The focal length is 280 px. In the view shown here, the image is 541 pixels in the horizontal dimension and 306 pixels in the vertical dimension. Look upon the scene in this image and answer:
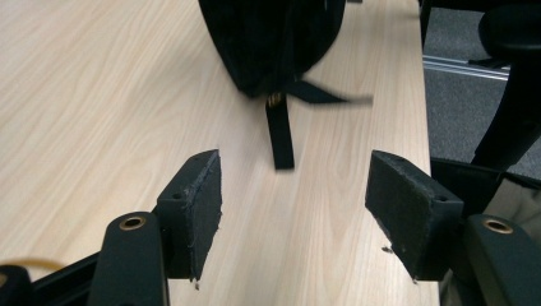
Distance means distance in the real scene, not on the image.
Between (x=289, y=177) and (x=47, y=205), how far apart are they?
197 mm

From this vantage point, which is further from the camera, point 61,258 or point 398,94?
point 398,94

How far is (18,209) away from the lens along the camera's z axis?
0.220 m

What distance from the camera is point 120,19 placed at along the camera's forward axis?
36.4 centimetres

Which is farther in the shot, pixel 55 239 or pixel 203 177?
pixel 55 239

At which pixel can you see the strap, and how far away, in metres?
(278, 130), 0.227 metres

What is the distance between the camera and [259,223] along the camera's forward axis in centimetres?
20.9

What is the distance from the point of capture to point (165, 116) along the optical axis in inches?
10.57

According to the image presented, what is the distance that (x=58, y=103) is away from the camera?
11.10 inches

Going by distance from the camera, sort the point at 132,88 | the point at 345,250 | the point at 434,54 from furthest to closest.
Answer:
the point at 434,54 > the point at 132,88 > the point at 345,250

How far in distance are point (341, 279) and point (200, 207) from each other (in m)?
0.147

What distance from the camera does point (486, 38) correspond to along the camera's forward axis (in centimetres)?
31.6

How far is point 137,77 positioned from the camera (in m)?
0.300

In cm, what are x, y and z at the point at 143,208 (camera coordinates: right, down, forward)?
(-10.0, 4.4, 21.8)

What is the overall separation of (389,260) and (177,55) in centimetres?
29.7

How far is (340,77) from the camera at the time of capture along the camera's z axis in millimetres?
293

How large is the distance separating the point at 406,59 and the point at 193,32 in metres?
0.255

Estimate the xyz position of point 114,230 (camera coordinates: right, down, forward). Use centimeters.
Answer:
(-3.6, 1.8, 6.4)
